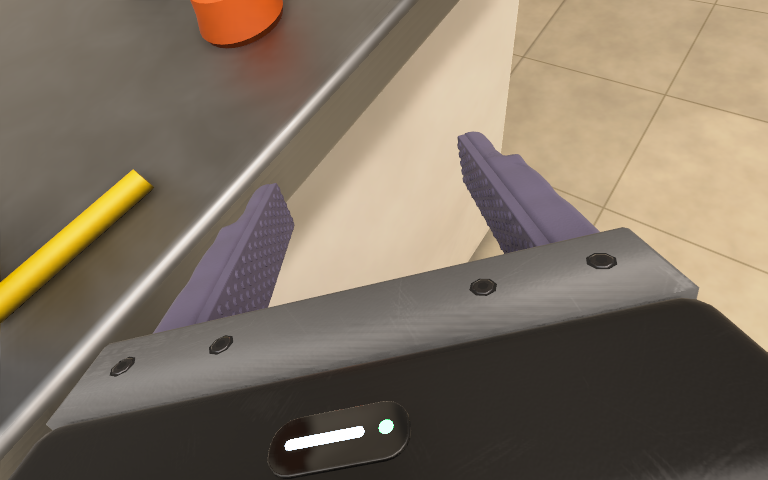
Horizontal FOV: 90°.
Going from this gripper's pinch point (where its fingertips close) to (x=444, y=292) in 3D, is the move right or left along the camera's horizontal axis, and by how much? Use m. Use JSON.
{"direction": "right", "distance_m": 0.017}

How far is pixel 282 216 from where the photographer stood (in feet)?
0.584

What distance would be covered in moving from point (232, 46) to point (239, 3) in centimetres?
3.2

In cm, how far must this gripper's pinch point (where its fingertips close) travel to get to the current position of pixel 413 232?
47.7

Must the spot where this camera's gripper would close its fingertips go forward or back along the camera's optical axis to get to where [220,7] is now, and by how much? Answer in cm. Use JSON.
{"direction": "forward", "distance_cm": 9.5}

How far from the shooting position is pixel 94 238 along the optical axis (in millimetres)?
231

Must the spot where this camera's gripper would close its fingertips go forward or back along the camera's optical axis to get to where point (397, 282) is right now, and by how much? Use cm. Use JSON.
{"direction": "back", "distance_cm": 10.7}

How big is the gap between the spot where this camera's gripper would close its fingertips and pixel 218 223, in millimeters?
110

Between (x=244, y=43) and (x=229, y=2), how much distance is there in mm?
28

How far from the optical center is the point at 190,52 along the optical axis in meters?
0.310

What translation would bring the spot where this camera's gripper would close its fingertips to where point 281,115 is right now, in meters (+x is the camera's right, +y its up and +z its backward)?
(-0.062, 0.055, -0.072)

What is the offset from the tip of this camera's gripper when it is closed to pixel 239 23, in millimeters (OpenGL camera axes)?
(-102, 134, -104)

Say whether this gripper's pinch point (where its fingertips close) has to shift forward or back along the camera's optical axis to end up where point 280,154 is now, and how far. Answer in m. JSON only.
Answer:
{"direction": "forward", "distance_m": 0.068}

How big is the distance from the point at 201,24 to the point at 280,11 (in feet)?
0.201

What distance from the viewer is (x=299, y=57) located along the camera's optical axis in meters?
0.281

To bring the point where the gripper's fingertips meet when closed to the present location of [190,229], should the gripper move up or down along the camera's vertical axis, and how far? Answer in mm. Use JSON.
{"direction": "down", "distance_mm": 21}

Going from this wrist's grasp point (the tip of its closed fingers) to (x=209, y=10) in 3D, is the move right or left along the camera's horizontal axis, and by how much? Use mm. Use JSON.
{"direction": "left", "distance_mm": 121}

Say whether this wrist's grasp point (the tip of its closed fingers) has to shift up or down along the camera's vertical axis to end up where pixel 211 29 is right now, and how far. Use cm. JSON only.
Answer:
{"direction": "up", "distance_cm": 13.3}

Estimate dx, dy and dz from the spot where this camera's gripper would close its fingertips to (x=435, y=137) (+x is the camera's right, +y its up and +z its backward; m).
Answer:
(0.080, 0.120, -0.372)

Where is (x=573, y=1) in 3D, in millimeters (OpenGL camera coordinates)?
(772, 972, -1570)
